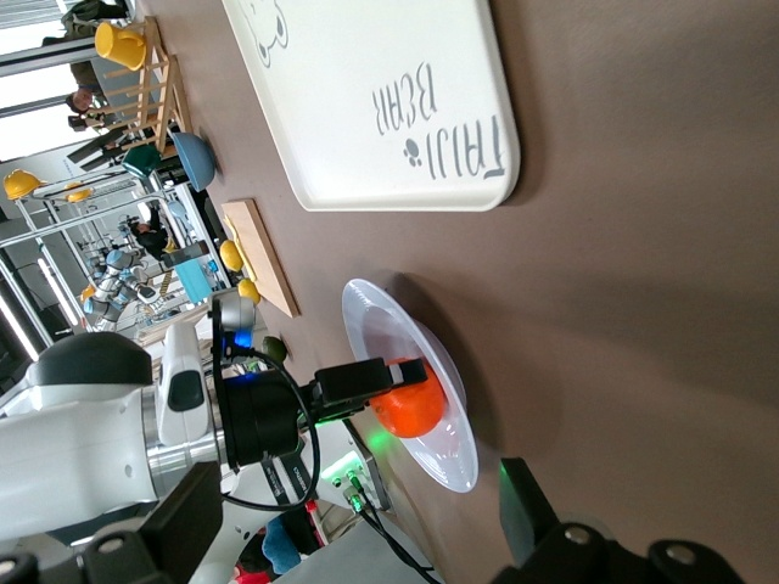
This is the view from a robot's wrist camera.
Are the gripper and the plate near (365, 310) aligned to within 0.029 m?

Yep

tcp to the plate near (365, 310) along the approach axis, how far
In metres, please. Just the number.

0.300

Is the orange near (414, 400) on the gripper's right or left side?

right

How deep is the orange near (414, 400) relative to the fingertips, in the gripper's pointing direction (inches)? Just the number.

9.6

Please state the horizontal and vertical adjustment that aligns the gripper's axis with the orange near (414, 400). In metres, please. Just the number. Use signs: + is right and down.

[0.032, 0.062]

